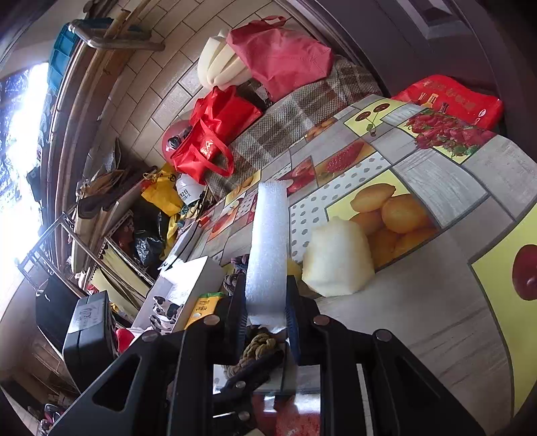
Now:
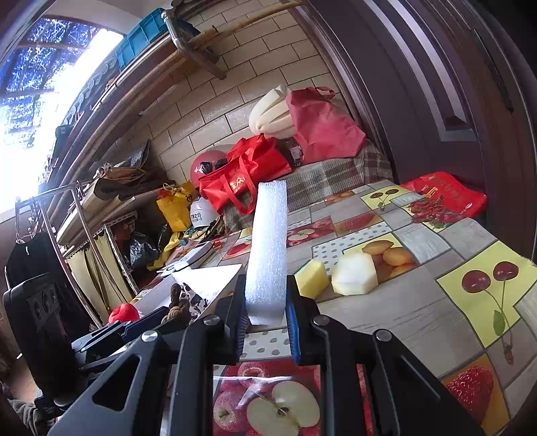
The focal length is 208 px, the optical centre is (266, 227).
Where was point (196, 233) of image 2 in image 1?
[190, 211]
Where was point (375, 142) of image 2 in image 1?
[346, 55]
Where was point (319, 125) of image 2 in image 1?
[273, 55]
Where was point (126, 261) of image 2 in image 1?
[137, 262]
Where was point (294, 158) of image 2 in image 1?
[263, 99]
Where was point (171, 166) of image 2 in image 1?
[147, 153]
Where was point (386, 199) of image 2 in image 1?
[375, 118]
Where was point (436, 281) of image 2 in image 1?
[470, 267]
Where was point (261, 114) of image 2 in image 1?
[209, 66]
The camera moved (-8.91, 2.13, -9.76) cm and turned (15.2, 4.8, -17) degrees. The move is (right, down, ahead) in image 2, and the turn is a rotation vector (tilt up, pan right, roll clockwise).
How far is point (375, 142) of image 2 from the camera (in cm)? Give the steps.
In image 1: (346, 55)
Lens distortion: too large to triangulate
Depth by eye ≈ 74.3 cm
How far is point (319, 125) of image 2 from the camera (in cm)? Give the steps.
In image 1: (273, 55)
Lens distortion: too large to triangulate
Depth by eye ≈ 70.3 cm
